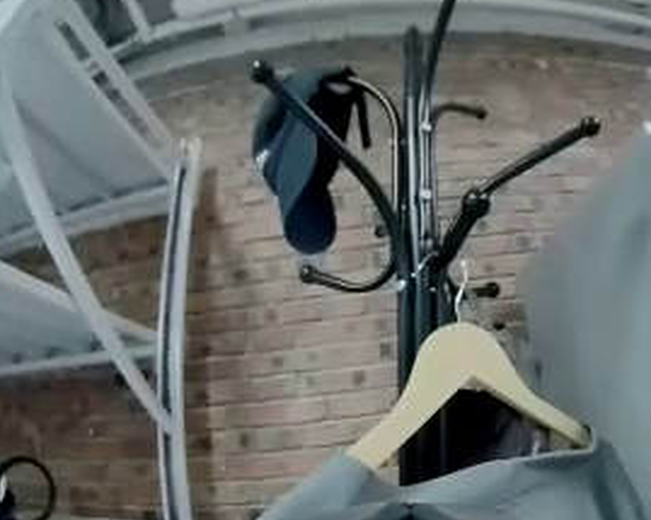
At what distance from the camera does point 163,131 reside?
0.91m

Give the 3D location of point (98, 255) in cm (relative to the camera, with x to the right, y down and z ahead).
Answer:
(-69.6, -3.2, 108.0)

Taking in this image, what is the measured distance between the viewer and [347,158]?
1.167 feet

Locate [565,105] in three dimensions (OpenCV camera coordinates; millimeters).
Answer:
(774, -559, 1046)

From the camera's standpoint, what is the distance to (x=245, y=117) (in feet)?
3.92

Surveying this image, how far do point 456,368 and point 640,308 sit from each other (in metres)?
0.30

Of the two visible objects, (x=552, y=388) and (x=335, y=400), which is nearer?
(x=552, y=388)

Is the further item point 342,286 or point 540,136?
point 540,136

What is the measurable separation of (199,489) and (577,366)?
0.85 meters

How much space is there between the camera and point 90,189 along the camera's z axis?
0.98m

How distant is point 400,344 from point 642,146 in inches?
14.58

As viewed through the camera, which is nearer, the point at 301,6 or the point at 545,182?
the point at 545,182

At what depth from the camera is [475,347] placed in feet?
0.85

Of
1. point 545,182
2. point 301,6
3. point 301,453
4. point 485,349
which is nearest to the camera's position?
point 485,349

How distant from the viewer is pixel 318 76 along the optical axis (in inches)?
18.84

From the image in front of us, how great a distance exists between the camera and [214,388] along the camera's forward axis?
0.84 m

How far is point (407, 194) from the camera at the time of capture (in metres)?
0.39

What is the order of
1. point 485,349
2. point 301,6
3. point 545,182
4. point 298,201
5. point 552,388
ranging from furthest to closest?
point 301,6
point 545,182
point 552,388
point 298,201
point 485,349

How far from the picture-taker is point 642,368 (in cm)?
32.9

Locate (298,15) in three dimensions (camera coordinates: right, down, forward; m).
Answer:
(-0.126, -0.903, 1.281)

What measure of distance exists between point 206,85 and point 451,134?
877mm

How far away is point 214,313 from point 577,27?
1.67 meters

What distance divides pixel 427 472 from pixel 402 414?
102 mm
